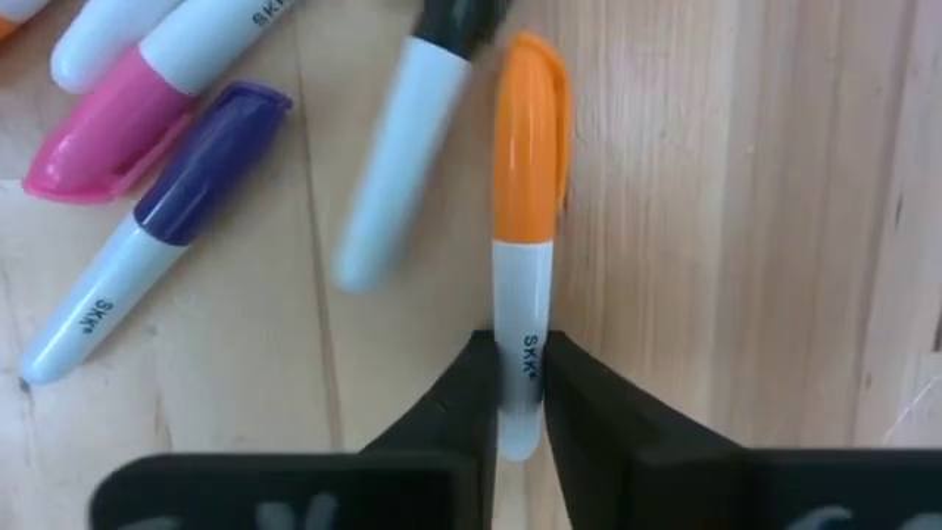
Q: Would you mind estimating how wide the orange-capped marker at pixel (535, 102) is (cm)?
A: 1.0 cm
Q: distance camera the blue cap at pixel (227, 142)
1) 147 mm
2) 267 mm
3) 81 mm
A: 3
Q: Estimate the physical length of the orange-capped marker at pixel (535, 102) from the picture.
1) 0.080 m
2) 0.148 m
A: 1
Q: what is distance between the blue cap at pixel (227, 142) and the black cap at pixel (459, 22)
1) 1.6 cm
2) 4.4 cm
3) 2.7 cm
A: 2
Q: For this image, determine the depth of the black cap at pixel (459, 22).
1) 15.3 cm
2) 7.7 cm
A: 2
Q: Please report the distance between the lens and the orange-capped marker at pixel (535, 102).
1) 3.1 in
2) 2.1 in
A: 1
